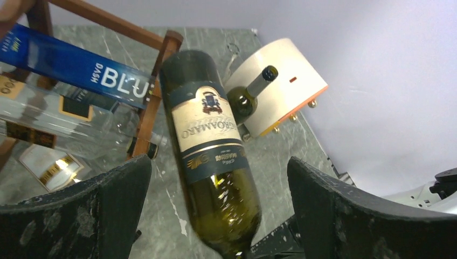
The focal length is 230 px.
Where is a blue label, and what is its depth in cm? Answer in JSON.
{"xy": [34, 51], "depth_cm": 33.7}
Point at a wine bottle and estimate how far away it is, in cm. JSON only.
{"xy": [221, 196], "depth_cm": 20.7}
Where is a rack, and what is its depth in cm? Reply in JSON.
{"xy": [168, 47], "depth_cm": 37.6}
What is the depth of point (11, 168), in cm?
41.8
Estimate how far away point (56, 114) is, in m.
0.32
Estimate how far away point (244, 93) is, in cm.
48.4
